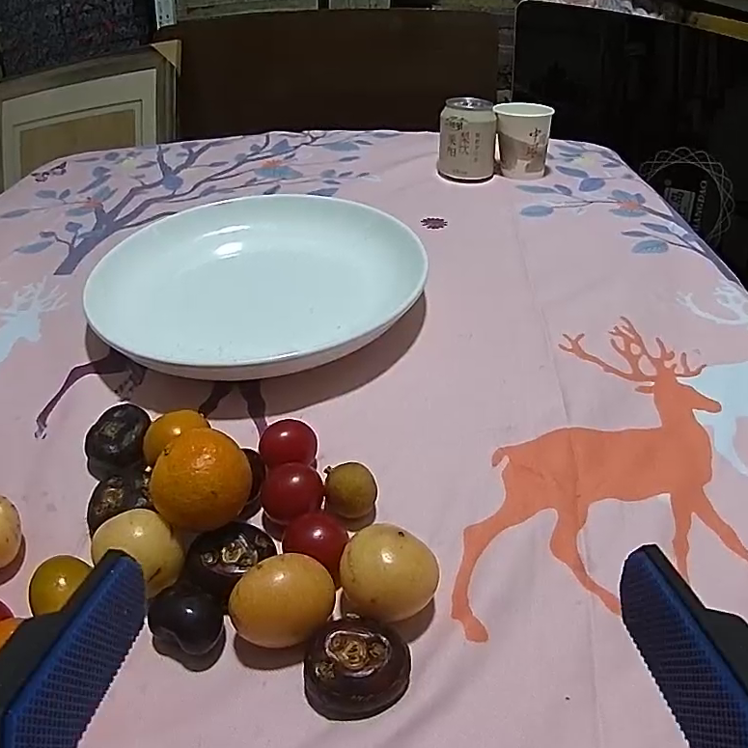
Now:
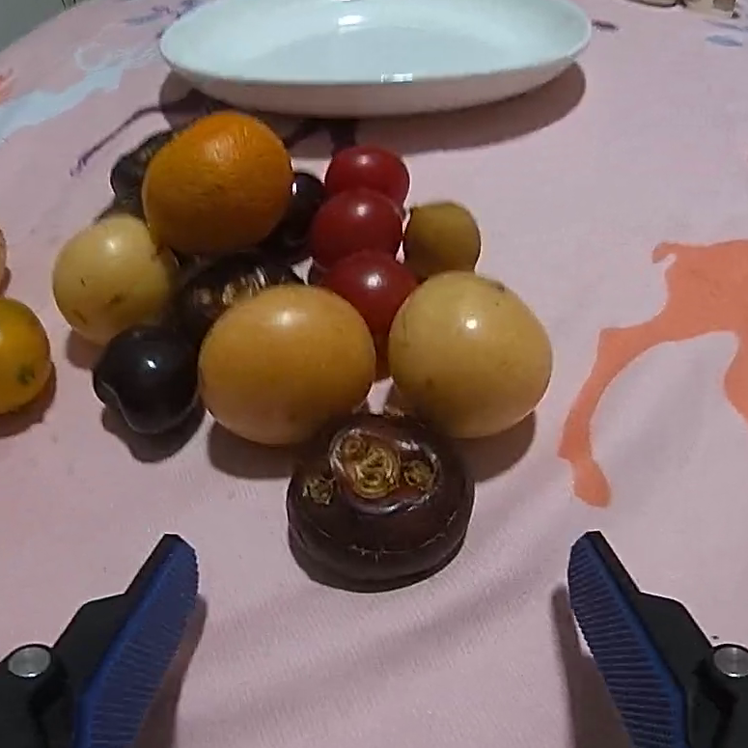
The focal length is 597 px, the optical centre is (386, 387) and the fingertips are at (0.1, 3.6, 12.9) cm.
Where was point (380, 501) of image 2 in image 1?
[361, 669]
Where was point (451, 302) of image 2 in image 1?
[376, 550]
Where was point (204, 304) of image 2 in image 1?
[209, 563]
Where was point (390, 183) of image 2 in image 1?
[306, 449]
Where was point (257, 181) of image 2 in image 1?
[234, 484]
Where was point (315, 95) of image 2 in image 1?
[231, 372]
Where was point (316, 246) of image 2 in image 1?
[266, 505]
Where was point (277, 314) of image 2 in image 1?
[275, 575]
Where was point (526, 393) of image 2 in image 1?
[427, 591]
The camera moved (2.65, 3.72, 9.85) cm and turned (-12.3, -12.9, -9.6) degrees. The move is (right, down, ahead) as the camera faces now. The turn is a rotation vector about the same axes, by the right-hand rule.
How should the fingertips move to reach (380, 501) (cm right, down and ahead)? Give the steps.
Match in image 1: (361, 669)
Lens distortion: too large to triangulate
Depth by eye ≈ 12.4 cm
Right of the camera = (x - centre x) × depth / focal length = (380 - 386) × 12.4 / 597 = -0.1 cm
Down from the camera = (y - centre y) × depth / focal length = (501 - 387) × 12.4 / 597 = 2.4 cm
From the fingertips = (right, down, depth) - fingertips = (-0.1, 2.4, 12.4) - (0.1, 3.6, 12.9) = (-0.2, -1.2, -0.5) cm
If I closed now, would that point be between the fingertips? maybe
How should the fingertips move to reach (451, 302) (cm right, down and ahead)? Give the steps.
Match in image 1: (376, 550)
Lens distortion: small
Corrected for the turn = (376, 550) rotated by (12.3, 12.9, 9.6) degrees = (494, 427)
Disparity in y = 427 - 302 = 125 px
Pixels from centre = 427 - 387 = 40 px
Depth = (focal length × move down - pixels from centre × move ahead) / disparity = (597 × 3.72 - 40 × 9.85) / 125 = (2220.84 - 394) / 125 = 1826.84 / 125 = 14.6 cm
Right of the camera = (x - centre x) × depth / focal length = (451 - 386) × 14.6 / 597 = 1.6 cm
Down from the camera = (y - centre y) × depth / focal length = (302 - 387) × 14.6 / 597 = -2.1 cm
From the fingertips = (right, down, depth) - fingertips = (1.6, -2.1, 14.6) - (0.1, 3.6, 12.9) = (1.5, -5.7, 1.7) cm
If I closed now, would that point be between the fingertips? no
